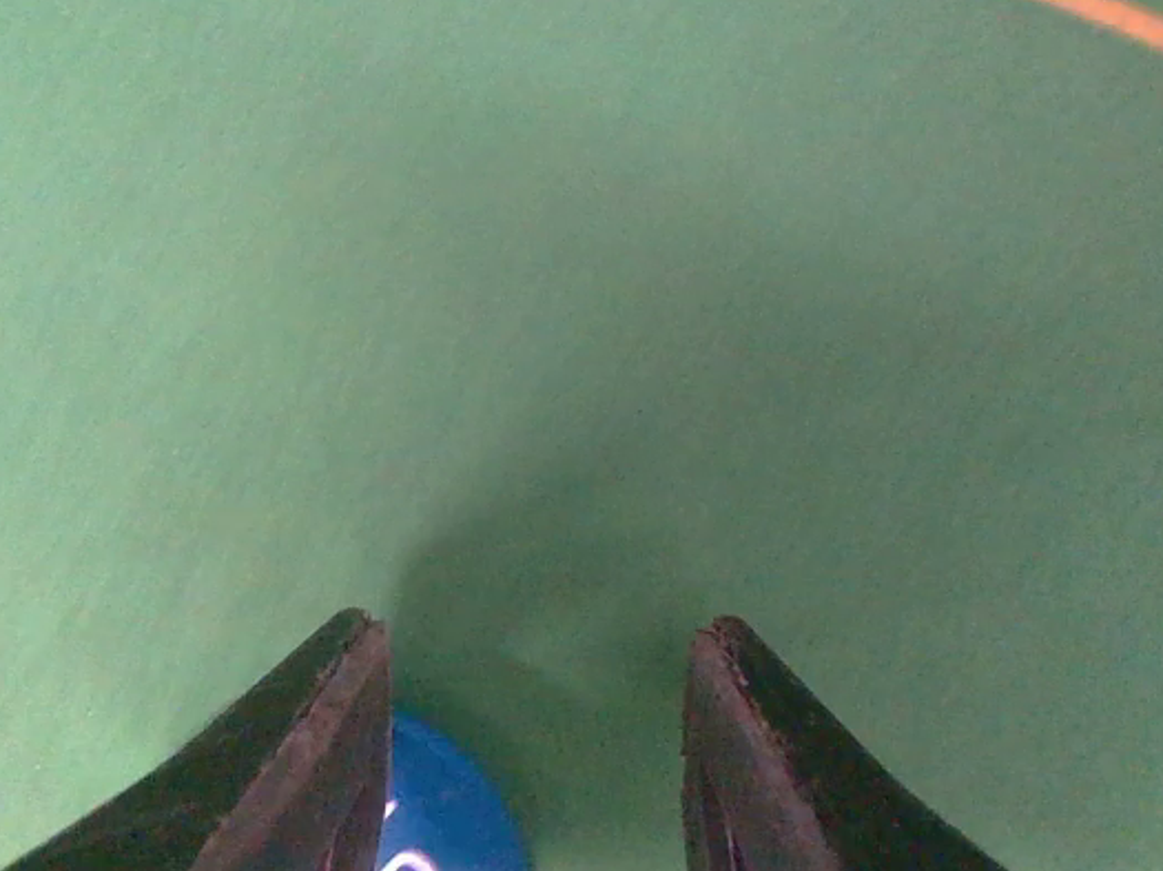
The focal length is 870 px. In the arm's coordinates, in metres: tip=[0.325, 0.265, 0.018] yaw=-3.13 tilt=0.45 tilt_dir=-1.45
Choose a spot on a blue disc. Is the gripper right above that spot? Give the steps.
Blue disc: at (450, 832)
Where the gripper would land: (549, 649)
Gap right in the image: about -0.011 m
Gap up in the image: about -0.020 m
Image right, in the arm's axes = (cos(yaw), sin(yaw)) = (cos(-3.13), sin(-3.13)) = (-1.000, -0.012)
Image up, in the arm's axes = (-sin(yaw), cos(yaw)) = (0.012, -1.000)
Move = gap right * image right + gap up * image up = -0.011 * (-1.000, -0.012) + (-0.020) * (0.012, -1.000) = (0.011, 0.020) m
Target = tip + move = (0.325, 0.265) + (0.011, 0.020) = (0.336, 0.285) m
Distance to move = sqrt(0.011^2 + 0.020^2) = 0.023 m
Lined up (within 0.02 m)? 0.023 >= 0.02, so no
